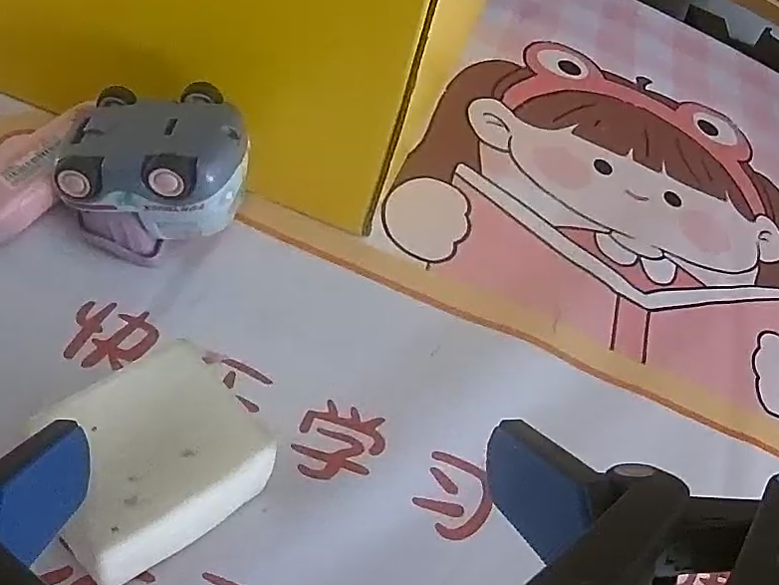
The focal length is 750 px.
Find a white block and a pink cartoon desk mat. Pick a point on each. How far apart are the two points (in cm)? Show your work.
White block: at (159, 468), depth ~ 16.7 cm
Pink cartoon desk mat: at (607, 239), depth ~ 28.4 cm
Difference across the image ~ 17.1 cm
Depth difference = 28.4 - 16.7 = 11.7 cm
Distance = sqrt(difference across the image**2 + depth difference**2) = sqrt(17.1**2 + 11.7**2) = 20.7 cm
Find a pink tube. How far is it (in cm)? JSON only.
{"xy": [5, 193], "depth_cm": 23.7}
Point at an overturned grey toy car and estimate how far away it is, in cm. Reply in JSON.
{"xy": [153, 179], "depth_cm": 21.1}
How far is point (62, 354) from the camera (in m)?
0.217
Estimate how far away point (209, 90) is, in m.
0.234
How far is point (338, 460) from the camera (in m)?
0.205
